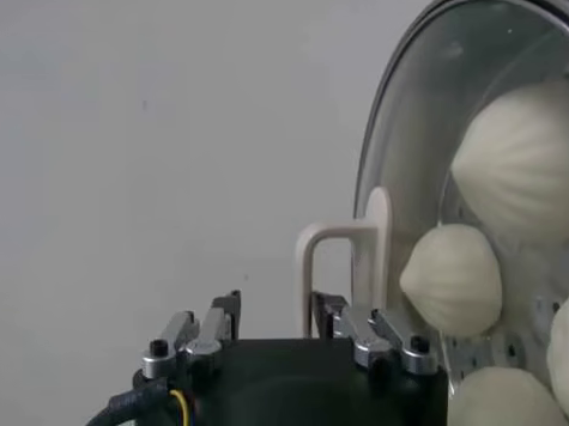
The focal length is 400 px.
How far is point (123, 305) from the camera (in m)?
0.523
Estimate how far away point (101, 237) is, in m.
0.526
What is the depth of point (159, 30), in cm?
52.0
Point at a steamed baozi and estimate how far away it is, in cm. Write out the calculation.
Location: (451, 273)
Edge pixels: (422, 236), (490, 326)
Span in pixels = √((490 - 422)² + (326 - 236)²) = 113 px
True span ≈ 7.2 cm
Distance = focal length × true span / span in pixels = 400 × 7.2 / 113 = 25.5 cm
